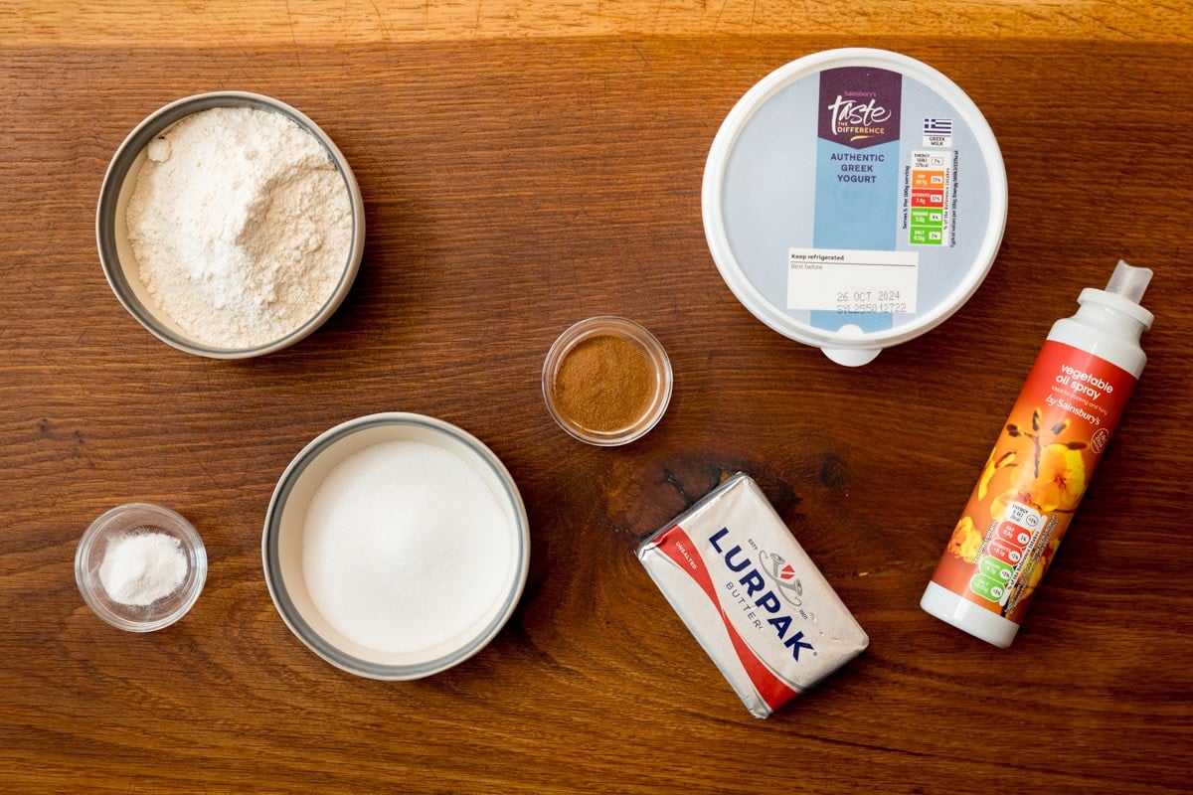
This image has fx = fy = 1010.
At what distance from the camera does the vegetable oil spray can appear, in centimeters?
about 48.7 cm
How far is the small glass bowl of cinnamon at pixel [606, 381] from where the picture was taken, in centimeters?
about 51.0 cm
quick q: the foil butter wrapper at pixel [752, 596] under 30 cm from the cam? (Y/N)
N
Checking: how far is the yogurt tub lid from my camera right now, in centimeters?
about 48.5 cm
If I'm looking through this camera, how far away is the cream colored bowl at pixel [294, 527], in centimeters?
about 49.7 cm
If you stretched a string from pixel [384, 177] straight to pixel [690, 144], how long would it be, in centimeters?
about 15.8 cm
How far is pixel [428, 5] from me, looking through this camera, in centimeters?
about 51.0 cm
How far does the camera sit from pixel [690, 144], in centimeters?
about 51.6 cm
